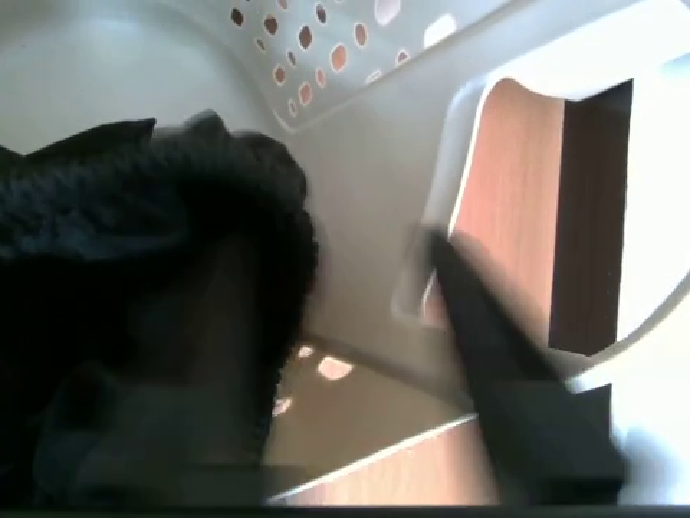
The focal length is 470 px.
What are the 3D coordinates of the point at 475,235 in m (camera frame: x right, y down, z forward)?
(0.149, -0.028, 0.560)

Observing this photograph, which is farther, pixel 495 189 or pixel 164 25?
pixel 495 189

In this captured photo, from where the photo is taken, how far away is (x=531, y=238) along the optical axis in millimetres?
598

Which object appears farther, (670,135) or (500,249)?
(500,249)

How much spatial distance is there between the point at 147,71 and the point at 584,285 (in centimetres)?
53.5

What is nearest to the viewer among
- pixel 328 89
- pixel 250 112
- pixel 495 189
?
pixel 328 89

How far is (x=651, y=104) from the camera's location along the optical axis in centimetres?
51.1

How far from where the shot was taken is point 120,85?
451mm

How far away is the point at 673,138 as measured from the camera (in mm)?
488

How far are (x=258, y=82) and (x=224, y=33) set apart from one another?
0.061 m

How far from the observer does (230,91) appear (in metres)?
0.476

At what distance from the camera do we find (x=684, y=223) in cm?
47.0

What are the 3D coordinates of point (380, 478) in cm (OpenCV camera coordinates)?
(3.8, 24.4, 52.5)

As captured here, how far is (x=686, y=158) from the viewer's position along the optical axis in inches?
18.68

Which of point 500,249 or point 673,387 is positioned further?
point 500,249

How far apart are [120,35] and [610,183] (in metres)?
0.546

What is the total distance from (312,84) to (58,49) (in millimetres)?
266

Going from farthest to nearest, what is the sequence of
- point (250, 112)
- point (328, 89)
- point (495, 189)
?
point (495, 189) > point (250, 112) > point (328, 89)

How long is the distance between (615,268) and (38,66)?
2.102 feet

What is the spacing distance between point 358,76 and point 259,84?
13.8 centimetres

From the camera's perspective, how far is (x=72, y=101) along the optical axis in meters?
0.447

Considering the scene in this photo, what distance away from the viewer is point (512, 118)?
0.589 m

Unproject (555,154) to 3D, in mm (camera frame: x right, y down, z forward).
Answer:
(260, -129, 606)
